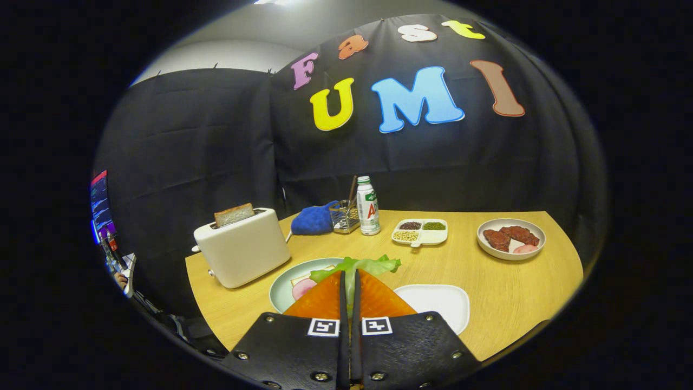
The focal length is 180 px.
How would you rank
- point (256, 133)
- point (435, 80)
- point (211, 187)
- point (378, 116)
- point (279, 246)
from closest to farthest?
point (279, 246) < point (435, 80) < point (378, 116) < point (211, 187) < point (256, 133)

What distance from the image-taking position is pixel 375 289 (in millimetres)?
103

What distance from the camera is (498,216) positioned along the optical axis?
480 millimetres

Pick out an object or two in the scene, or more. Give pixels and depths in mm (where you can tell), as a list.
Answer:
- white bottle [368, 206]: 538 mm
- white tray [438, 303]: 226 mm
- wire holder [345, 216]
- white toaster [242, 246]: 336 mm
- leafy greens [361, 265]
- round light-green plate [281, 286]: 307 mm

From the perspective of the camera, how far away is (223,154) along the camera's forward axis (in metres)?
0.916

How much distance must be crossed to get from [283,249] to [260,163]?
37.96 inches

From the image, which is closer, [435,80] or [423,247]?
[423,247]

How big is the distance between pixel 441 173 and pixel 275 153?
1090 millimetres

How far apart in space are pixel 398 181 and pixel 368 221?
0.277m

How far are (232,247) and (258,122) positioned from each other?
3.916 ft

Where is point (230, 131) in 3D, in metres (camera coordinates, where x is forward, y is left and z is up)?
(0.929, 0.843, 0.559)

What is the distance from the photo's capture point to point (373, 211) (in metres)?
0.546

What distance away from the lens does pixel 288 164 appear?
111.2 cm

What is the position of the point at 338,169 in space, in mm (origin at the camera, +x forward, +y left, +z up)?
(887, 69, 187)

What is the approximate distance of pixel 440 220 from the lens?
53.2cm

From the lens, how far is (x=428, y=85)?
50.4 cm

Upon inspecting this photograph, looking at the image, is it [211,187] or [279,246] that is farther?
[211,187]

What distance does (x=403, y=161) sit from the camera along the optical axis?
0.682 metres
